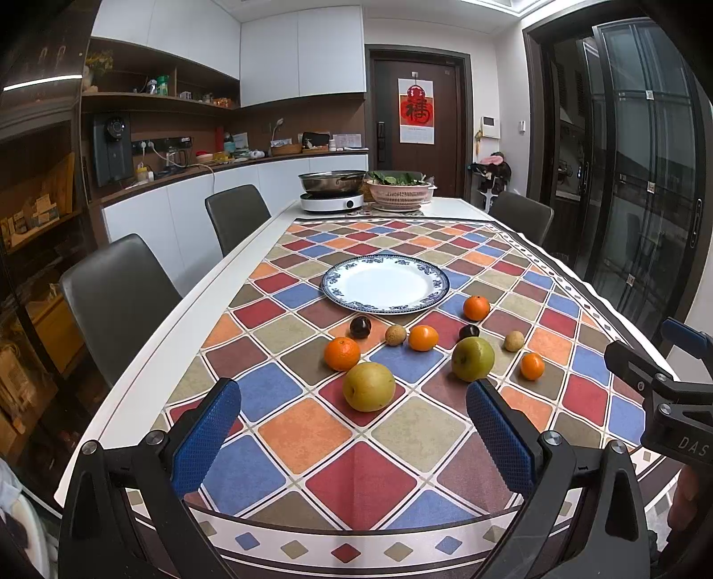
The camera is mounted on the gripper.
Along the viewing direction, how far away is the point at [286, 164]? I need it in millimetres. roughly 1928 mm
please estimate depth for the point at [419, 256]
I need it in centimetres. roughly 59.1 cm
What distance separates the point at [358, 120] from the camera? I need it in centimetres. roughly 196.9 cm
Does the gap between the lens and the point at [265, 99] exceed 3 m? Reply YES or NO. NO
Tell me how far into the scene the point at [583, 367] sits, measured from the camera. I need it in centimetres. roughly 26.7 cm
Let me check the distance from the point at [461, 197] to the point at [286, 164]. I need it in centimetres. roughly 161.5 cm
